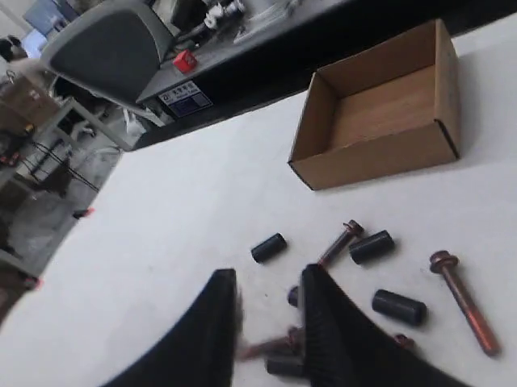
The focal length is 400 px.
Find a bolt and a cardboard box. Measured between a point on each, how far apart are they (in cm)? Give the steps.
Bolt: pixel (444, 262), depth ≈ 28.2 cm
Cardboard box: pixel (381, 113), depth ≈ 44.9 cm
Gap in the image plane ≈ 13.3 cm
Depth gap = 44.9 - 28.2 = 16.7 cm
Total distance = sqrt(gap in the image plane^2 + depth gap^2) = sqrt(13.3^2 + 16.7^2) = 21.3 cm
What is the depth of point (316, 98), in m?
0.485
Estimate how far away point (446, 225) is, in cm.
30.9
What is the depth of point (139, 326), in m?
0.460
